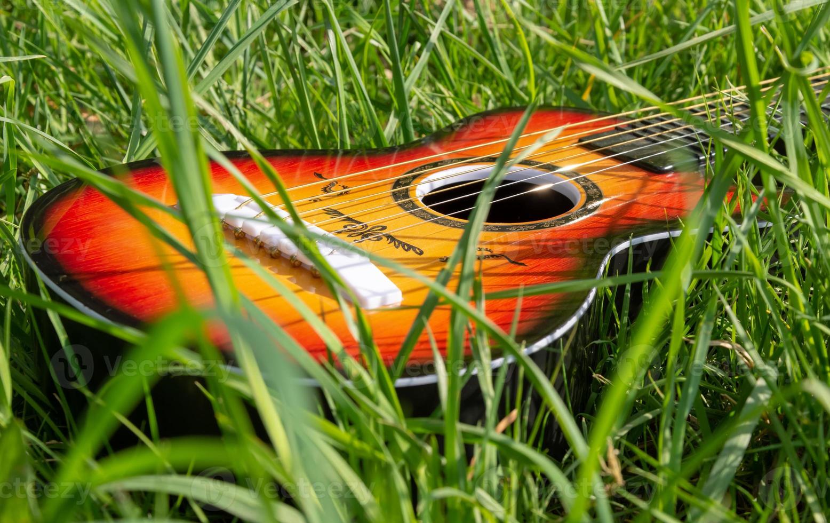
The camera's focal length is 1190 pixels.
[INFO] farther from camera (the surface at (x=604, y=37) vs the guitar soundhole): surface at (x=604, y=37)
[INFO] the guitar body z-depth (inches): 17
[INFO] the surface at (x=340, y=182) depth (from camera) (inches): 19
[INFO] the guitar bridge range from camera (inches): 16
[INFO] the surface at (x=659, y=160) depth estimate (inches): 20
